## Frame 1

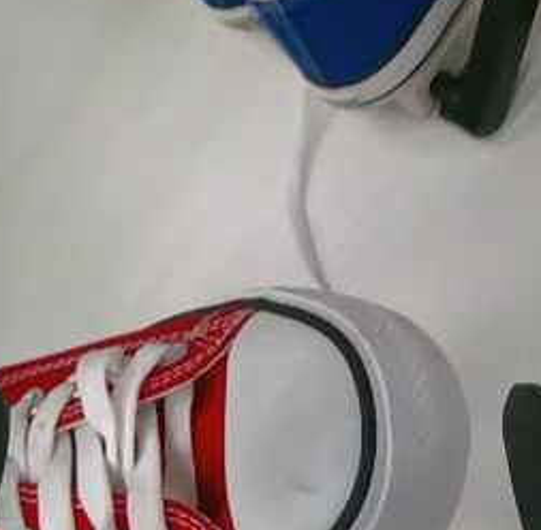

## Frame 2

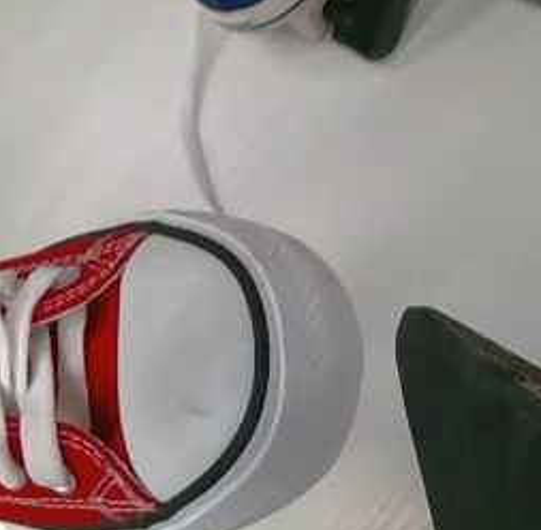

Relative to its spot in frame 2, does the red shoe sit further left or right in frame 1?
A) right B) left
A

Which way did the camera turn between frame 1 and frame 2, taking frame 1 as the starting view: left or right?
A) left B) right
B

